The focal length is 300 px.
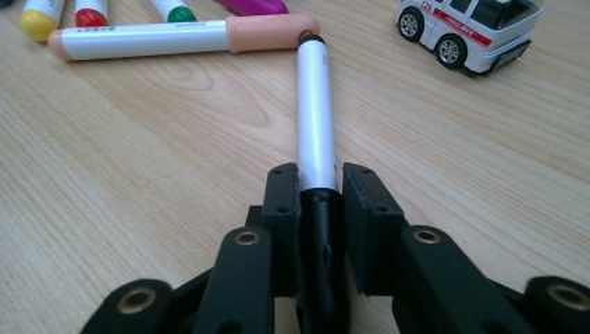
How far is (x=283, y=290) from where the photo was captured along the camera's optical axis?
7.1 cm

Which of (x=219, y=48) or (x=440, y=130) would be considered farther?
(x=219, y=48)

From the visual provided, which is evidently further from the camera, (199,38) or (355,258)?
(199,38)

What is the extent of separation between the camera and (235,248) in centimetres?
6.2

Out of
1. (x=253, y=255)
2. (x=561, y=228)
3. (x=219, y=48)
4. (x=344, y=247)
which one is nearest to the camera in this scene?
(x=253, y=255)

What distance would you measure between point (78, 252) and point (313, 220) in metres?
0.09

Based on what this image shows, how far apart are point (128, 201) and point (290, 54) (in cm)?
10.5

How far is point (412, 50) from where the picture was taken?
0.16 m

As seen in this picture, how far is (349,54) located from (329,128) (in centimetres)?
7.3

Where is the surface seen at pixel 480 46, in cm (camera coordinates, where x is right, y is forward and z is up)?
(8.5, 13.8, 5.5)

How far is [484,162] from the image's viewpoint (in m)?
0.12

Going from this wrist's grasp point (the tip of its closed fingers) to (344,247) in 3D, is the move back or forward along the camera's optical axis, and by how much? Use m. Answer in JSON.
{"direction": "back", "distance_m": 0.031}

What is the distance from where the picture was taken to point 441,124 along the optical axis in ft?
0.44

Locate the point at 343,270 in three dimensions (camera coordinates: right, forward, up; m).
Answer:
(0.012, 0.077, -0.027)

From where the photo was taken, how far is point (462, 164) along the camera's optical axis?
0.12 m

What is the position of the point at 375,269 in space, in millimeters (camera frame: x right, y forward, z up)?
(19, 70, -24)

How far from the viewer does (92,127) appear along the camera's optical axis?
0.442ft

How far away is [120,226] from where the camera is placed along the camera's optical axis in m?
0.11

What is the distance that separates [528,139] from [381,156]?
0.07m

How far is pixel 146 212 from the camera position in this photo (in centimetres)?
11.3

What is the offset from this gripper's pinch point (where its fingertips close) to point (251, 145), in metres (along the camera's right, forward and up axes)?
(-0.027, 0.017, 0.016)

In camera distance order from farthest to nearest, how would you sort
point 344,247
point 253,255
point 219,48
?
point 219,48 > point 344,247 > point 253,255

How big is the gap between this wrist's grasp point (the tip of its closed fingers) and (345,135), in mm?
31

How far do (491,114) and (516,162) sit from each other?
1.03 inches

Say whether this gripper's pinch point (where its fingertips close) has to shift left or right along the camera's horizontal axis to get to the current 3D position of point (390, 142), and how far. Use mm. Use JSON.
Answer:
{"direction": "right", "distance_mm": 32}

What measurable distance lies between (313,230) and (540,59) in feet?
0.54

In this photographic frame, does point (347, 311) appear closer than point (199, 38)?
Yes
